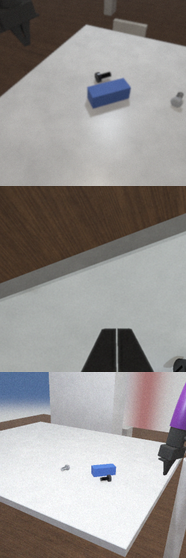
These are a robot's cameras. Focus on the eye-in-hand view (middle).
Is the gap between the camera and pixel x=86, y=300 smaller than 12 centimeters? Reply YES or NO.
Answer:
NO
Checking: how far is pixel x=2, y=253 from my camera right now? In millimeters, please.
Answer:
approx. 1162 millimeters
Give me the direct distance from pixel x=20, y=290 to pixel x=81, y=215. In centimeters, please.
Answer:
approx. 87.2 centimeters
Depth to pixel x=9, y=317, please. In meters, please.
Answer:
approx. 0.239 meters
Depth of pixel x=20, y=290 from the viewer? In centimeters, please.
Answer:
approx. 21.9 centimeters
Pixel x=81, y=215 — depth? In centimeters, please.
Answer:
approx. 103.8 centimeters
